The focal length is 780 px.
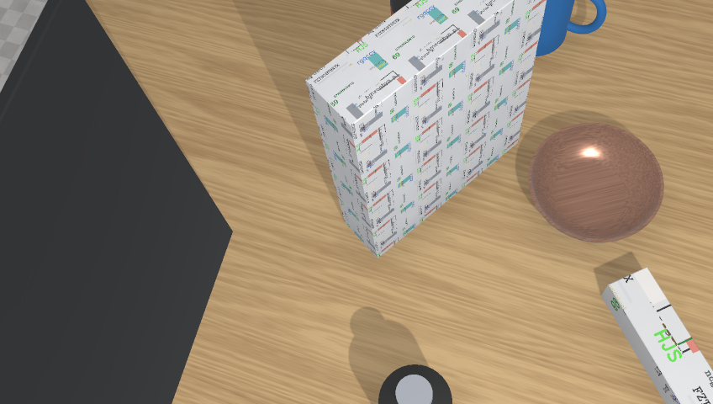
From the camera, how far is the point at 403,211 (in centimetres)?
76.6

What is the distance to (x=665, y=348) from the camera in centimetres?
71.7

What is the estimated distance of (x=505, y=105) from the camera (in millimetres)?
746

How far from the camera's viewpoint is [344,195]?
744mm

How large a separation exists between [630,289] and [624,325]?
0.036 metres

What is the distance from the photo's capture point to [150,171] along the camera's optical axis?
1.795ft

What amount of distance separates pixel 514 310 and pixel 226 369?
11.61 inches

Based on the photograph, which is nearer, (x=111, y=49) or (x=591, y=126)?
(x=111, y=49)

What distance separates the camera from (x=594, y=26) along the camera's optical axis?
857 mm

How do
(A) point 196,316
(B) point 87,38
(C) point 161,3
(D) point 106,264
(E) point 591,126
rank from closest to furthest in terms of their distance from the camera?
(B) point 87,38 → (D) point 106,264 → (A) point 196,316 → (E) point 591,126 → (C) point 161,3

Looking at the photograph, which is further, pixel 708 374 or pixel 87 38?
pixel 708 374

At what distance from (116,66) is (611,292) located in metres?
0.505

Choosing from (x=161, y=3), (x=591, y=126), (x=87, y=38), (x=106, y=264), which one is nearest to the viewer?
(x=87, y=38)

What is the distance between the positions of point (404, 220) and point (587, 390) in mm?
239

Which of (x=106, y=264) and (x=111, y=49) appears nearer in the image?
(x=111, y=49)

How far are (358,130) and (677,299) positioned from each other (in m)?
0.401

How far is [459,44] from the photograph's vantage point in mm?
584

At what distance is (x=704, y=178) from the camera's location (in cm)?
82.0

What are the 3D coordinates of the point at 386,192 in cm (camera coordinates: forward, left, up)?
(70.0, -2.7, 0.9)

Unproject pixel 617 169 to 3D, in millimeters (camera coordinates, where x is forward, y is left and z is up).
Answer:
(826, -276, 34)

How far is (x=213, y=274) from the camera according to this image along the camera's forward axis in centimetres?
71.3

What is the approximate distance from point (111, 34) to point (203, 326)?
1.314 ft

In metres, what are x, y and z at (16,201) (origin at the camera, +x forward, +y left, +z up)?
(0.406, 0.177, 0.000)
